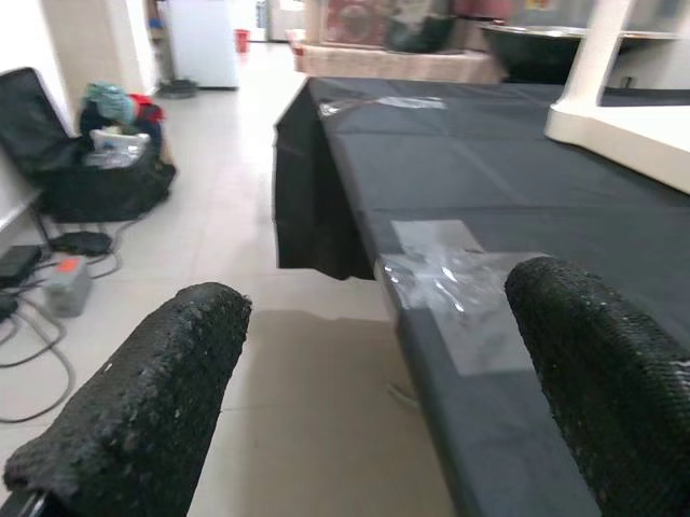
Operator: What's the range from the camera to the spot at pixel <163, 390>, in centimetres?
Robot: Measured from the camera, the spot at pixel <163, 390> is 6.5 centimetres away.
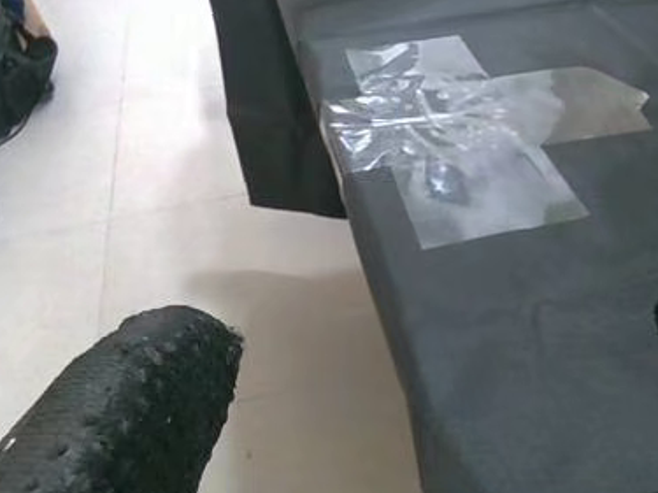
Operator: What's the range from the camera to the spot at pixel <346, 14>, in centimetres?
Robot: Measured from the camera, the spot at pixel <346, 14> is 38.2 centimetres away.
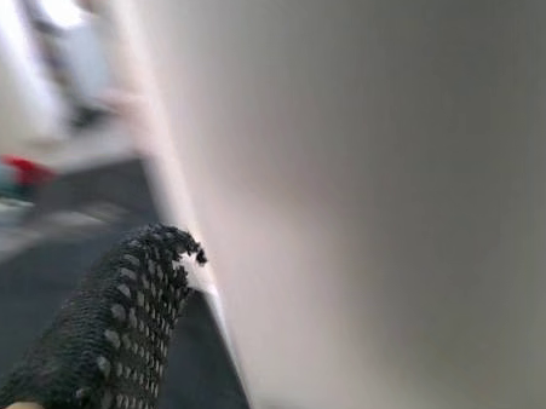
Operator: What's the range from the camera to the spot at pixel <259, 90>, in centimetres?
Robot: Measured from the camera, the spot at pixel <259, 90> is 6.6 centimetres away.
